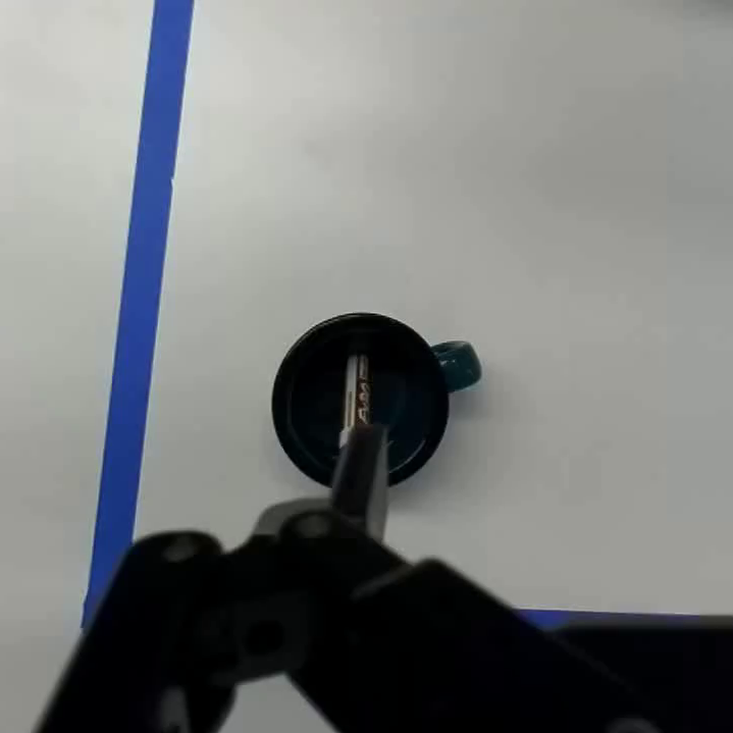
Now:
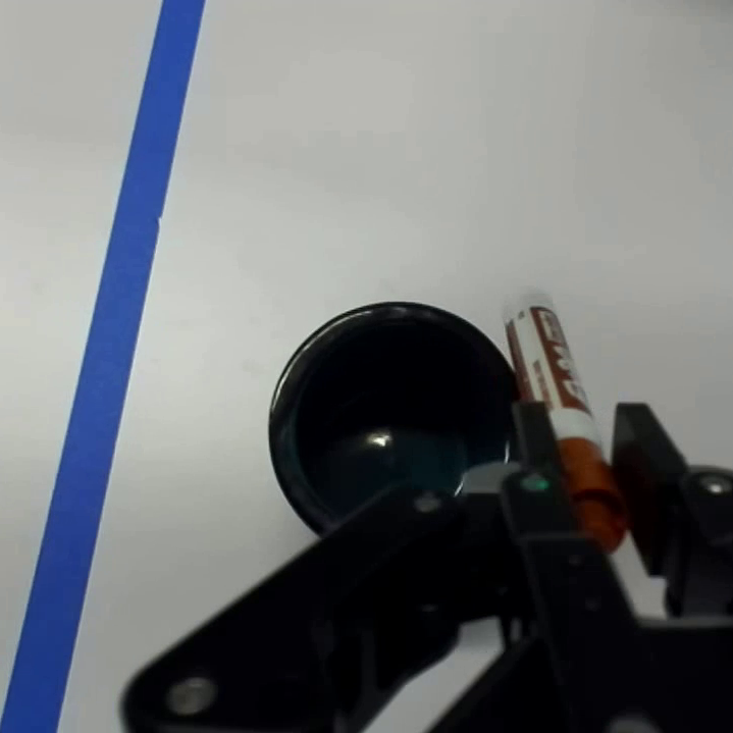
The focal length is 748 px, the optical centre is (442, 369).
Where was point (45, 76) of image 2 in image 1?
[60, 36]
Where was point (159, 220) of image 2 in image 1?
[172, 182]
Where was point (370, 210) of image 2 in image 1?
[346, 177]
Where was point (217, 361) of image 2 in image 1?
[225, 304]
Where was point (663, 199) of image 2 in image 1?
[586, 174]
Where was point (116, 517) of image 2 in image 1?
[158, 420]
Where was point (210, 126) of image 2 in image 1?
[210, 93]
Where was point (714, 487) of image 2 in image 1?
on the gripper
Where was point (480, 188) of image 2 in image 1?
[438, 159]
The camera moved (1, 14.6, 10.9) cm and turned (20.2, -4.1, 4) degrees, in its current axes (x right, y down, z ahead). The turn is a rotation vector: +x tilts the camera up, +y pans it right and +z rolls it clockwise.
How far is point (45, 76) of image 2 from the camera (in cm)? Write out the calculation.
Match in image 1: (60, 36)
Lens distortion: small
Without the rotation = (60, 36) rotated by (-20.2, 4.1, -4) degrees = (141, 347)
Shift in y = 347 - 76 = 271 px
Pixels from centre = 347 - 369 = -22 px
Depth = (focal length × move down - pixels from centre × move ahead) / shift = (748 × 14.6 - (-22) × 10.9) / 271 = (10920.8 - (-239.8)) / 271 = 11160.6 / 271 = 41.2 cm
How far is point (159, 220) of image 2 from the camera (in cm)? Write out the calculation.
Match in image 1: (172, 182)
Lens distortion: small
Without the rotation = (172, 182) rotated by (-20.2, 4.1, -4) degrees = (233, 467)
Shift in y = 467 - 220 = 247 px
Pixels from centre = 467 - 369 = 98 px
Depth = (focal length × move down - pixels from centre × move ahead) / shift = (748 × 14.6 - 98 × 10.9) / 247 = (10920.8 - 1068.2) / 247 = 9852.6 / 247 = 39.9 cm
